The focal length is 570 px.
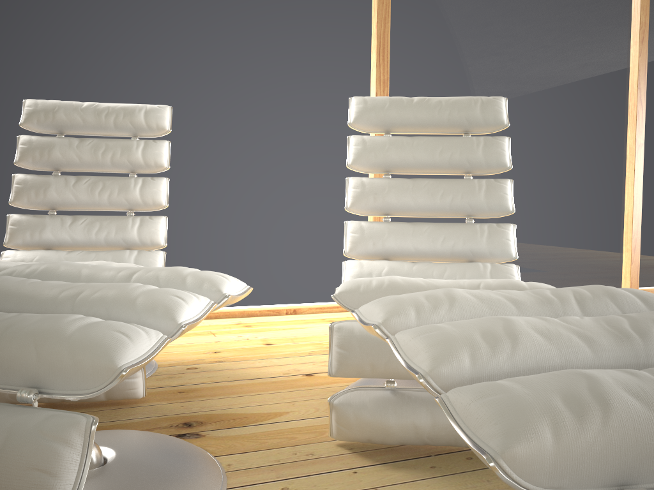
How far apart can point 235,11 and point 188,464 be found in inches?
89.2

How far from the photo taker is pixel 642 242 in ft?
12.5

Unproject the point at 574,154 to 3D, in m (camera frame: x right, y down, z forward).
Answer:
(1.56, -0.46, 3.56)

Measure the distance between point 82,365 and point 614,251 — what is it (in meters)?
3.69

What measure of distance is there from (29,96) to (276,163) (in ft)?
3.78

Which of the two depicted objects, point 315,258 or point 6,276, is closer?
point 6,276

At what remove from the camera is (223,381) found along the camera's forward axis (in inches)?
71.2

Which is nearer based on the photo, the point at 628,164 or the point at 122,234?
the point at 122,234

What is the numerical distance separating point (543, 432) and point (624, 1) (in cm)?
394

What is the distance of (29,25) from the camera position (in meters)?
2.48

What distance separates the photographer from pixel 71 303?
97 centimetres

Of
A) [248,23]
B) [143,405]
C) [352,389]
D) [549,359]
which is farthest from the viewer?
[248,23]

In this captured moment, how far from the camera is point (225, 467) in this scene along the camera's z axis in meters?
1.22

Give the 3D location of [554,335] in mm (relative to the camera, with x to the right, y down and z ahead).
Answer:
(288, 136, 715)

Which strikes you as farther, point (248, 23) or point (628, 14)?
point (628, 14)

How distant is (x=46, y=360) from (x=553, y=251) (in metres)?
3.29

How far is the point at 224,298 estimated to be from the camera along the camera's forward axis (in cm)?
106

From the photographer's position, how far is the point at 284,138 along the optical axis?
2.90 m

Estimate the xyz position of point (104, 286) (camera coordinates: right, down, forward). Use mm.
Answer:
(-391, 103, 994)

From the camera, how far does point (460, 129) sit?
2013 mm

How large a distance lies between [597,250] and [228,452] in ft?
10.2

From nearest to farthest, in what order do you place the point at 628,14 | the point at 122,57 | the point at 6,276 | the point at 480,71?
the point at 6,276 → the point at 122,57 → the point at 480,71 → the point at 628,14

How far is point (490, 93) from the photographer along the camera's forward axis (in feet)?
10.9
